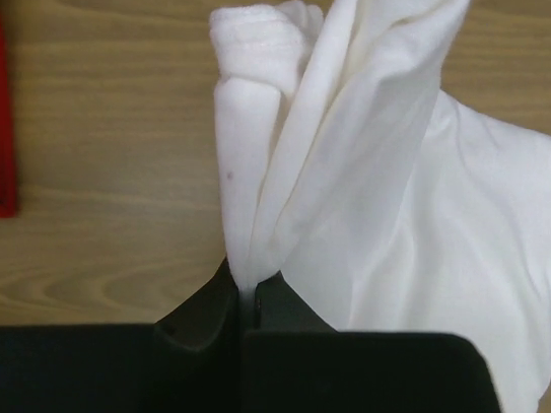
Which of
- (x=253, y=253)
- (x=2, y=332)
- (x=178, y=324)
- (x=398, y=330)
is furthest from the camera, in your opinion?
(x=398, y=330)

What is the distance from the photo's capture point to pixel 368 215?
206mm

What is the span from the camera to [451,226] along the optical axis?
0.694 feet

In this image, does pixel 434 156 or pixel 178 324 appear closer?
pixel 178 324

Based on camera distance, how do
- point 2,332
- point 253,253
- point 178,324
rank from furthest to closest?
point 253,253 > point 178,324 > point 2,332

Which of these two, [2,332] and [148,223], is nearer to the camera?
[2,332]

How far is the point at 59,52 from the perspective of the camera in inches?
8.78

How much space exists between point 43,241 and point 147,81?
11.0 cm

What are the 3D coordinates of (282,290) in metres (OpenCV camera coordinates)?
(0.002, 0.021, 0.100)

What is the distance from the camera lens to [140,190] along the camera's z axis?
0.742 ft

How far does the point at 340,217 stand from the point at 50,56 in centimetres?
18.7

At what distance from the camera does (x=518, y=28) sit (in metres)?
0.223

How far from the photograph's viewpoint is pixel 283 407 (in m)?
0.029

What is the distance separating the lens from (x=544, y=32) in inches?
8.78

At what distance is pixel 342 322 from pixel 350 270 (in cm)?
2.7

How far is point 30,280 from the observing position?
22.8 cm

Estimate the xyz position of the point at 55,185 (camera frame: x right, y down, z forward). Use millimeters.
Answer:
(-127, -12, 226)

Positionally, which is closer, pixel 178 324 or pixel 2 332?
pixel 2 332

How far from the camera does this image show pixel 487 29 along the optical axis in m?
0.223

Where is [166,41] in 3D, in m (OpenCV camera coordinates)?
(-0.061, -0.094, 0.223)

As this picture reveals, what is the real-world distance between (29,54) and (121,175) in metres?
0.087

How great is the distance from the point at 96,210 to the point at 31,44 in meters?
0.102

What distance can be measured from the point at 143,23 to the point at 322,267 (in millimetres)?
167
